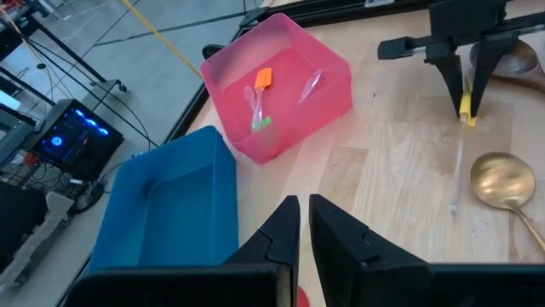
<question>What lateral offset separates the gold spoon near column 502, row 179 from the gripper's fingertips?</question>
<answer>19.1 cm right</answer>
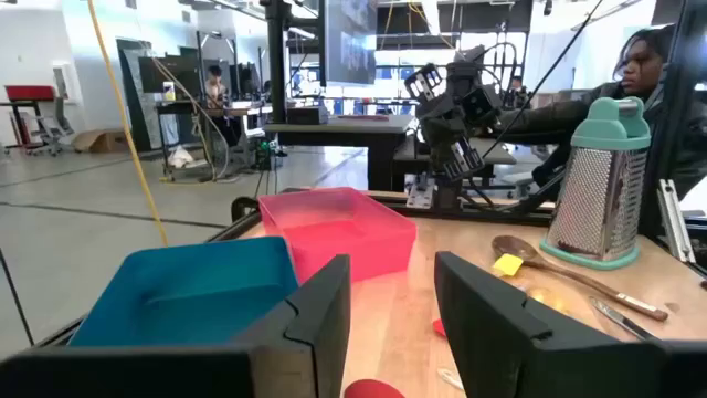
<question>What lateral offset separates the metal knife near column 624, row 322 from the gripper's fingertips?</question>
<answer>28.9 cm right</answer>
